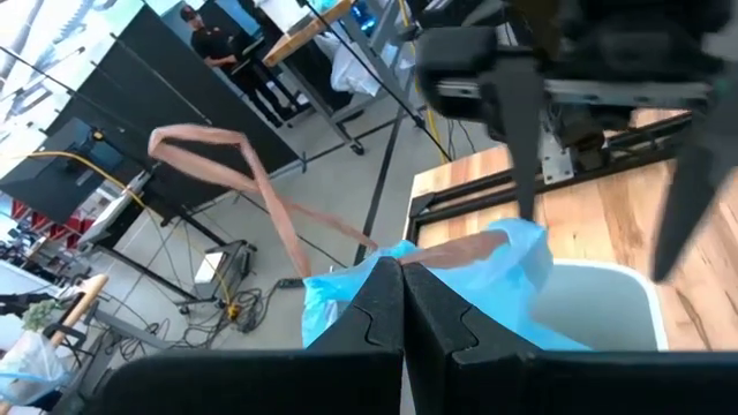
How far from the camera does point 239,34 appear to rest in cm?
366.8

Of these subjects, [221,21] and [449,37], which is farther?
[221,21]

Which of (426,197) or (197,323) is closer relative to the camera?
(426,197)

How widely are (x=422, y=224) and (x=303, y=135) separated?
140.86 inches

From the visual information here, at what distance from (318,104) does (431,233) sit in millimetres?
2217

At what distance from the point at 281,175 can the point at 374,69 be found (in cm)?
169.6

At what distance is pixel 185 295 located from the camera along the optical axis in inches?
114.25

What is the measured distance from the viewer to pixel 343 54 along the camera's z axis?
2.697 meters

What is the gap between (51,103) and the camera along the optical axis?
3487 millimetres

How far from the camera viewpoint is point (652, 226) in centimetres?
55.0

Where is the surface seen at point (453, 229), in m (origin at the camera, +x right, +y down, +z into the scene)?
(0.172, 0.039, 0.788)

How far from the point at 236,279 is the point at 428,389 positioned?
3162 millimetres

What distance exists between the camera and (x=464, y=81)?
196mm

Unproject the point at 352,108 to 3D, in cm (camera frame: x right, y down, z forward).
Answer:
(-14.9, -78.0, 284.3)

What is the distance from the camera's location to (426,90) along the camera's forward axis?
0.691 ft

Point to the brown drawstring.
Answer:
(462, 249)

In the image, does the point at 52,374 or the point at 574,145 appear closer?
the point at 574,145

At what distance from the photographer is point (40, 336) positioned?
5.752 feet
